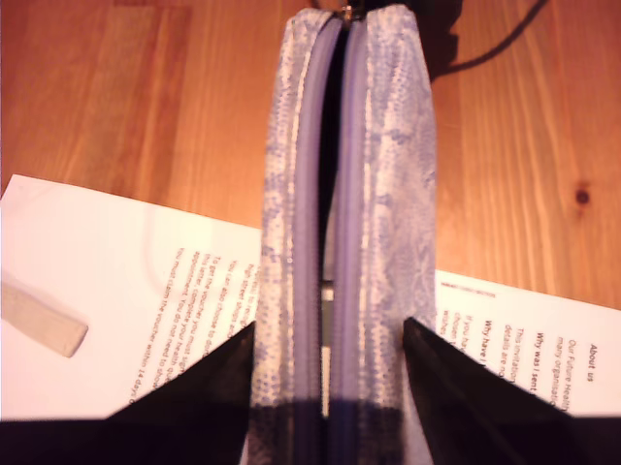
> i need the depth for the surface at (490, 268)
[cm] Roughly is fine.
20 cm
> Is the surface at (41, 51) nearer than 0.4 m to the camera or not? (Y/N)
Y
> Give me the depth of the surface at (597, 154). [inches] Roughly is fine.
8 in
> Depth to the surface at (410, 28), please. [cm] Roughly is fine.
12 cm
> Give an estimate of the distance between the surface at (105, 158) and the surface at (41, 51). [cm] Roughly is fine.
8 cm
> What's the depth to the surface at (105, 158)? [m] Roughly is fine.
0.22 m
